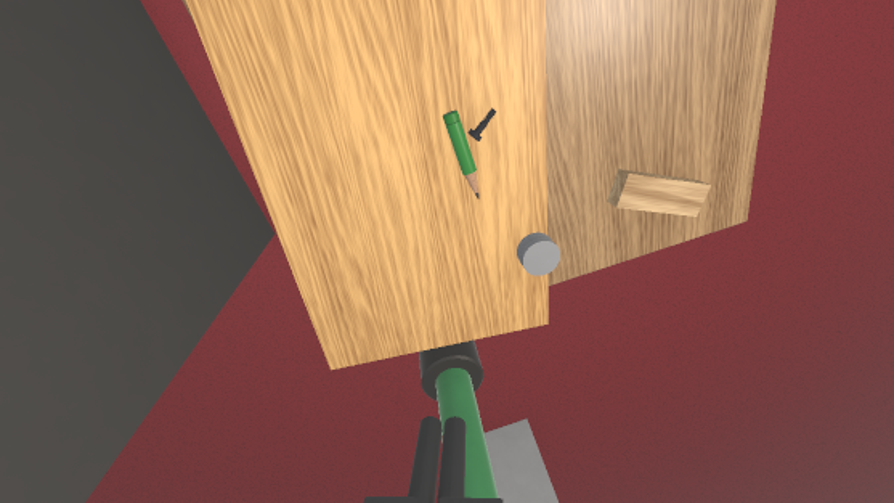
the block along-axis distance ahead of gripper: 32.9 centimeters
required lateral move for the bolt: Right
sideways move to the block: Right by 23.4 centimeters
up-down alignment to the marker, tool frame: Up by 8.5 centimeters
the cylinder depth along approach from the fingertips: 30.8 centimeters
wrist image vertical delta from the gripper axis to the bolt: Up by 10.8 centimeters
